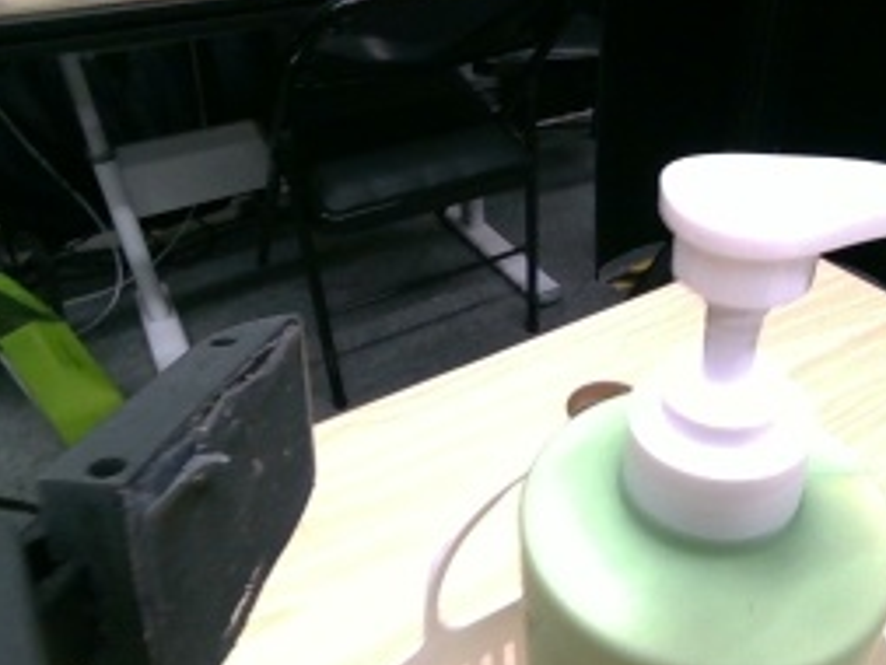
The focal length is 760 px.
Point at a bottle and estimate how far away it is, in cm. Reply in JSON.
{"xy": [709, 593], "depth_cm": 13.9}
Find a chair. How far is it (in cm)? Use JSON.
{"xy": [428, 120], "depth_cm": 133.7}
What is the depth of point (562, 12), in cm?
117.3
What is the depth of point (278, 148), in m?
1.141
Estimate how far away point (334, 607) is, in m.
0.350
